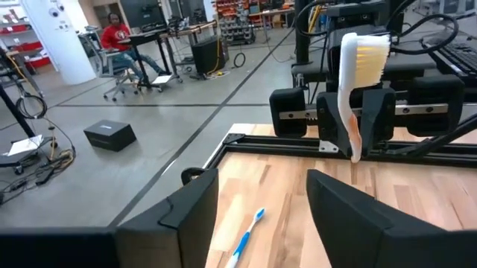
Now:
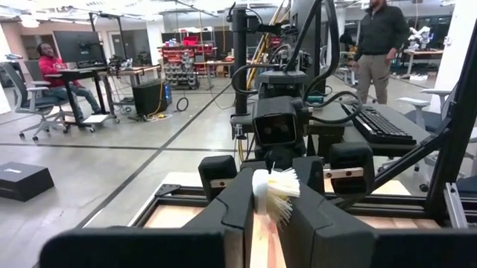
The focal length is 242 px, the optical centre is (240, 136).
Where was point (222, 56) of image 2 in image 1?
[278, 3]
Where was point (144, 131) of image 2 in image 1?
[205, 89]
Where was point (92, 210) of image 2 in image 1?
[168, 159]
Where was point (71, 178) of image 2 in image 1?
[148, 133]
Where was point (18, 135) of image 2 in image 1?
[102, 97]
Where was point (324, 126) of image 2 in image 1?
[398, 70]
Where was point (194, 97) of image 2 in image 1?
[251, 52]
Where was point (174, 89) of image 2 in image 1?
[231, 45]
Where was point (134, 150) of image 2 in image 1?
[198, 107]
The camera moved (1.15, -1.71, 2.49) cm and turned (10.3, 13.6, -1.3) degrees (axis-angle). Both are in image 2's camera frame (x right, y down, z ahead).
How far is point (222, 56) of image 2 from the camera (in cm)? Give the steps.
In image 1: (278, 3)
Lens distortion: small
With the camera's turn undone = (278, 3) rotated by (-10.3, -13.6, 1.3) degrees = (222, 56)
Parallax in x = 222 - 222 = 0 px, too small to triangulate
Estimated depth ~ 569.9 cm
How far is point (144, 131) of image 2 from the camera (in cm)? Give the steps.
In image 1: (205, 89)
Lens distortion: small
With the camera's turn undone = (205, 89) rotated by (-10.3, -13.6, 1.3) degrees = (145, 130)
Parallax in x = 145 - 144 = 1 px, too small to triangulate
Estimated depth ~ 375.7 cm
